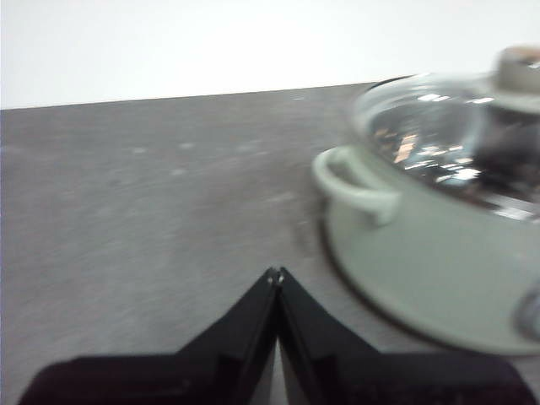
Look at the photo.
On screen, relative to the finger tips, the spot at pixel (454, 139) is higher.
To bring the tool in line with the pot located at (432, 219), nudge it right.
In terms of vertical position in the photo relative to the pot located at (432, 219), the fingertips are further down.
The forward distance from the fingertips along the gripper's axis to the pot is 0.106 metres.
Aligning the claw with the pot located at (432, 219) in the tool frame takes 0.097 metres right and 0.022 metres down.
